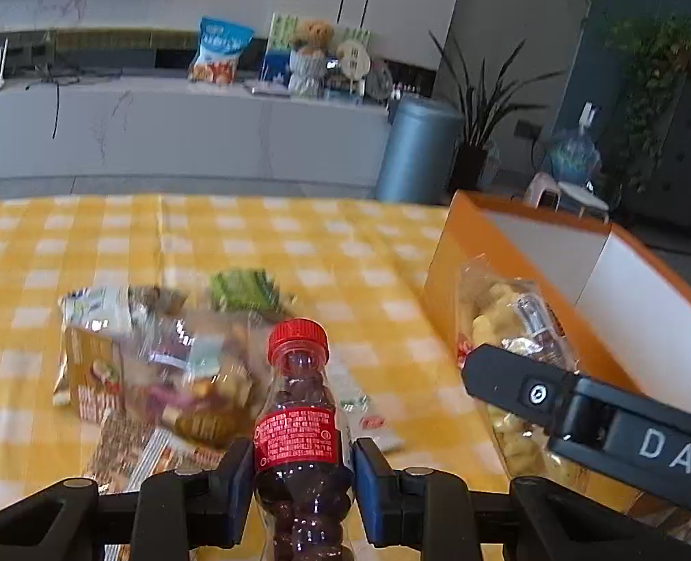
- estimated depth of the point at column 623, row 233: 19 inches
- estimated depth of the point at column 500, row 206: 17 inches
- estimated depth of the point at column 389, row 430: 12 inches
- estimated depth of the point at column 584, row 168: 85 inches
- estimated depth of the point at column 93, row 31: 58 inches
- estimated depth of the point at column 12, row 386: 11 inches
